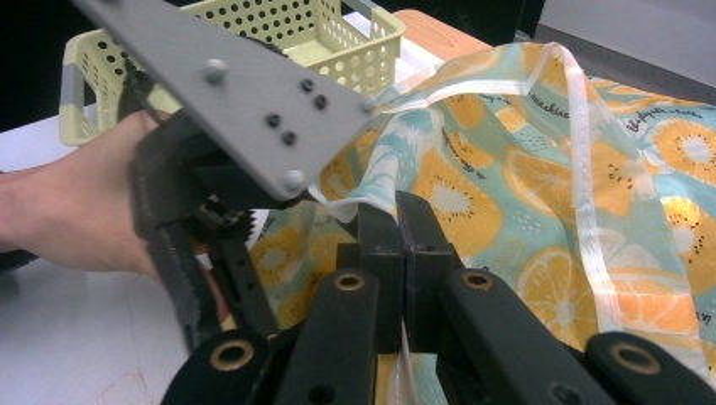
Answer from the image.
Prompt: Is the point at 276,282 farther from the camera than the point at 389,83, or is it the other way around? Tell me briefly.
Response: I'd go with the point at 389,83.

Prompt: What's nearer the camera in this picture, the point at 613,71 or the point at 134,387? Tell me briefly.
Response: The closer one is the point at 134,387.

Prompt: What's the 3D distance the point at 600,340 to the point at 225,86? Tell me briefly.
Response: About 10.9 cm, straight-line.

